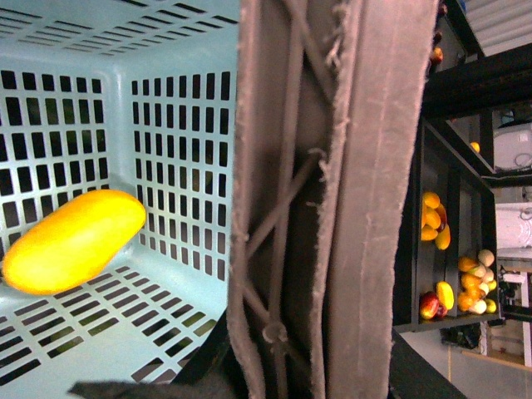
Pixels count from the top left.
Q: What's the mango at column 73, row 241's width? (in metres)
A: Roughly 0.063 m.
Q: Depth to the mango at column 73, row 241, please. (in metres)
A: Close to 0.261 m.
